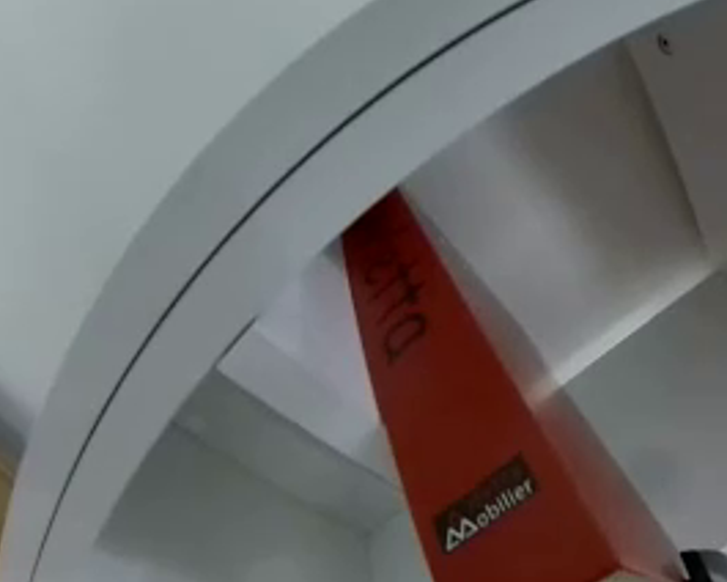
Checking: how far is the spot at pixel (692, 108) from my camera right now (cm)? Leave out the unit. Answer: 22.3
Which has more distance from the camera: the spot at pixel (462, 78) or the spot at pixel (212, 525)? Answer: spot at pixel (212, 525)
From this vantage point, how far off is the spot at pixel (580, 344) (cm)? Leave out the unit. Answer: 35.7
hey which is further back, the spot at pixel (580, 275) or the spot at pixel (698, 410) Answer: spot at pixel (580, 275)
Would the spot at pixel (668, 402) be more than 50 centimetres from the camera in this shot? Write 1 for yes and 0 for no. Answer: 0
